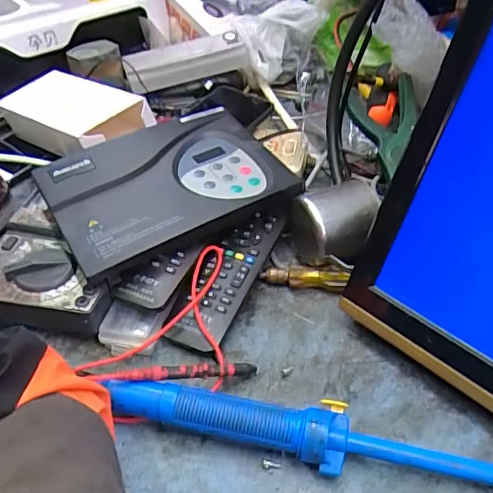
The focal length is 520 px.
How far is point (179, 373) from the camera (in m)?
0.366
